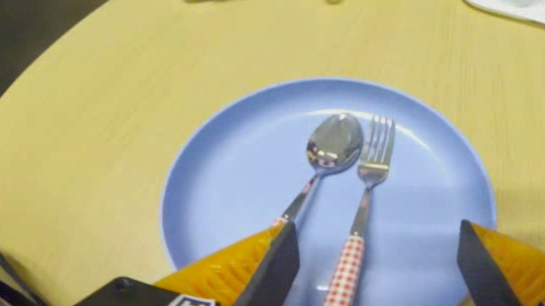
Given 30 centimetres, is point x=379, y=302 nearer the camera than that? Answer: yes
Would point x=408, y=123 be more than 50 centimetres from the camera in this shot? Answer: no
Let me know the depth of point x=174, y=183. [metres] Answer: I'd say 0.223 metres.
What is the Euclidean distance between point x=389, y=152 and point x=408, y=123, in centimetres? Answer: Approximately 3.1 centimetres.
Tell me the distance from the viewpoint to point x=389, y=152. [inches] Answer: That's 9.0 inches.
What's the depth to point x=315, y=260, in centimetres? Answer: 20.1 centimetres, roughly.
